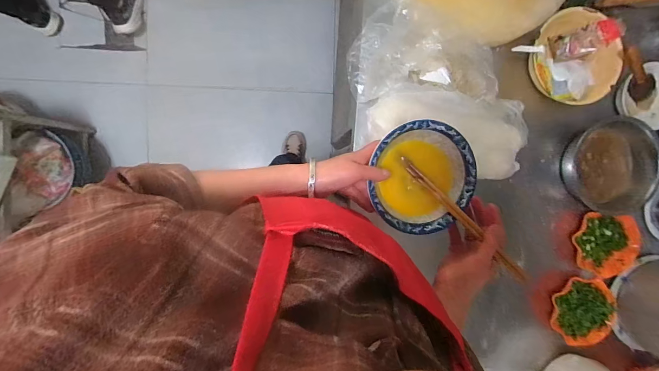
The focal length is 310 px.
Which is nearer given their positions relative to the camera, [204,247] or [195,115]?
[204,247]

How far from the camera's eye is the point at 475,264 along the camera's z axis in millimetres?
417

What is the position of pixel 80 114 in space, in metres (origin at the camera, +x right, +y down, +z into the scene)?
(-1.122, -0.321, 1.414)

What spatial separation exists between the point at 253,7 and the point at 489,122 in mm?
1241

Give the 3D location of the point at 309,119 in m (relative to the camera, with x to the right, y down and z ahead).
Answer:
(-0.088, -0.294, 1.401)

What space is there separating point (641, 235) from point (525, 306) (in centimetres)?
33.1

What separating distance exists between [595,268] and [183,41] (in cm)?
169.0

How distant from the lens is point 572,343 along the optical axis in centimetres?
70.9

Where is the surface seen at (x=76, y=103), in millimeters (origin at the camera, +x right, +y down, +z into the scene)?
(-1132, -364, 1402)

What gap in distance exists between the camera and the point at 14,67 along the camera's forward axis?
1338 millimetres

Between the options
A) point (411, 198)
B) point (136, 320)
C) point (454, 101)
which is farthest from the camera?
point (454, 101)

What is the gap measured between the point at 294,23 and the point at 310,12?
0.092 m

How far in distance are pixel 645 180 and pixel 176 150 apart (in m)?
1.542

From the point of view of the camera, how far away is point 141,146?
1.369 m

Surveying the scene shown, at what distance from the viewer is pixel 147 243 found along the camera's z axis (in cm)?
16.8

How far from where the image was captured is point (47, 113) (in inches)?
54.59

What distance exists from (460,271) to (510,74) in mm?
526

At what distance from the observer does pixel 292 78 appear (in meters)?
1.588

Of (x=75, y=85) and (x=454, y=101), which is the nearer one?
(x=454, y=101)

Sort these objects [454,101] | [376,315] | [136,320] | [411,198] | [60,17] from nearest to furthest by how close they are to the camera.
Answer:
[136,320], [376,315], [411,198], [454,101], [60,17]

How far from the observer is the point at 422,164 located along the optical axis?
0.462 meters

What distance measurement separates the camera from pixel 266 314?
0.573 feet

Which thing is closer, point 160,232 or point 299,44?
point 160,232
